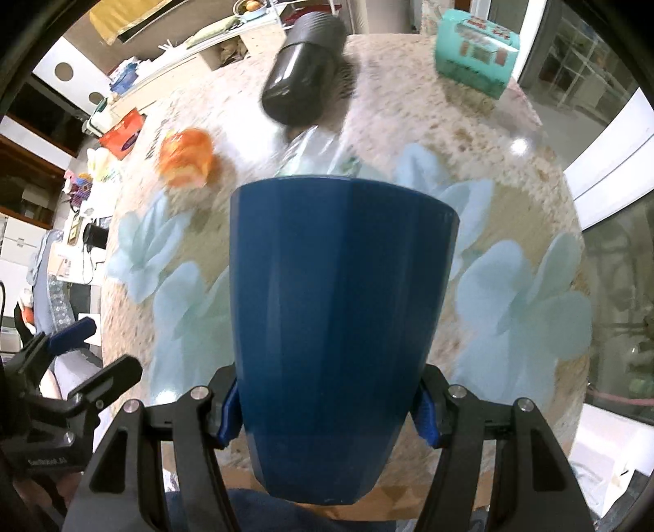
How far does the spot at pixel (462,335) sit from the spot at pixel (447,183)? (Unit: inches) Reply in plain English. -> About 5.6 inches, straight-line.
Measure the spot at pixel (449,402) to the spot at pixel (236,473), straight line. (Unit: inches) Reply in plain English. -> Close to 10.6 inches.
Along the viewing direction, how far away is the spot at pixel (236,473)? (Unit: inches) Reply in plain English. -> Roughly 8.1 inches from the viewpoint.
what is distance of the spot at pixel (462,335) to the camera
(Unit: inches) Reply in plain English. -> 7.5 inches or so.
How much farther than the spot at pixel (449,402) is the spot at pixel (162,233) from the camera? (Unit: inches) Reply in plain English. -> 7.7 inches farther.
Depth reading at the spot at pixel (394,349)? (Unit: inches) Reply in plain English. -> The depth is 2.4 inches.
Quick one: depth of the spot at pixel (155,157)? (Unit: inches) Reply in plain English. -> Approximately 11.8 inches.
